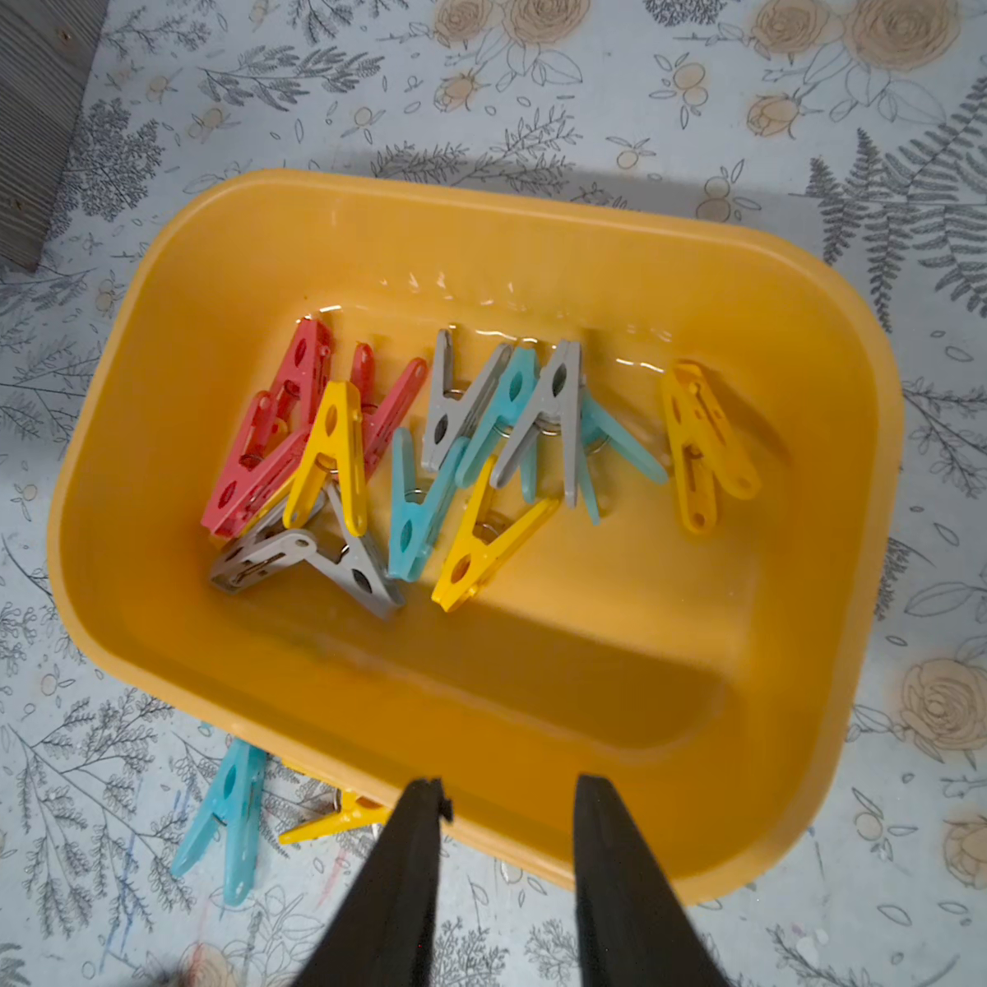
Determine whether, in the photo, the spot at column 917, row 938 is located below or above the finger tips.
Below.
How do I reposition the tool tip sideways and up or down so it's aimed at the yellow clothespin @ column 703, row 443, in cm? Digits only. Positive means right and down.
[6.5, -1.9]
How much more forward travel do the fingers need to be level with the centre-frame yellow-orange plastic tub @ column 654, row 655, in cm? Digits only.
9.1
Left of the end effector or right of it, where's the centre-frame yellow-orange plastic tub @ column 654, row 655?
right
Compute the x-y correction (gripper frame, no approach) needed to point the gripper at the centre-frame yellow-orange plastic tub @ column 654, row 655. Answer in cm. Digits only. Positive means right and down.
[5.2, 4.9]
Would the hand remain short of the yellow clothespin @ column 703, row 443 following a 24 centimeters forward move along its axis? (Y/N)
N.
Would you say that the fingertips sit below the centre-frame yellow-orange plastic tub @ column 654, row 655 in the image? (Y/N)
Y.
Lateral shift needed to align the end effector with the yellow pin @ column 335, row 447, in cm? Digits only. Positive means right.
-6.7
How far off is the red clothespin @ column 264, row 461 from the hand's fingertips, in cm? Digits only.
17.5
